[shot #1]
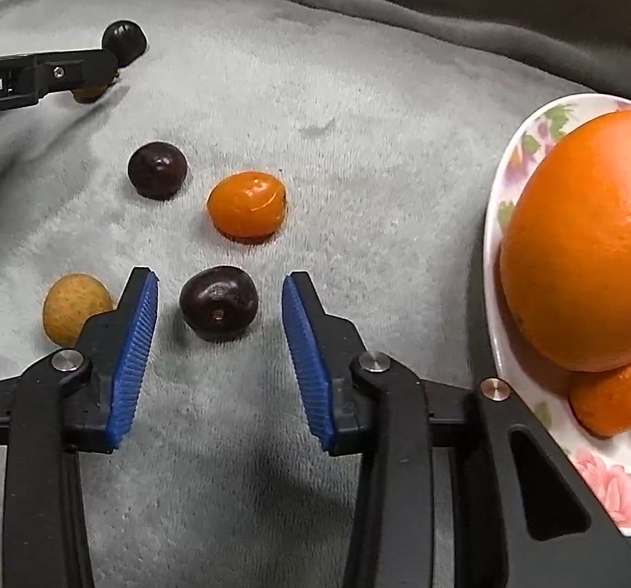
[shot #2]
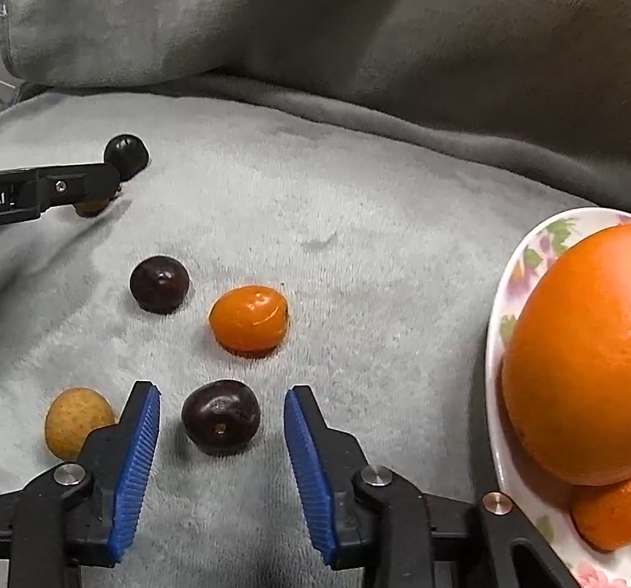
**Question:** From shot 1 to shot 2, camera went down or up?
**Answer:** up

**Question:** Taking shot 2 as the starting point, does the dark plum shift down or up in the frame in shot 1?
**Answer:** up

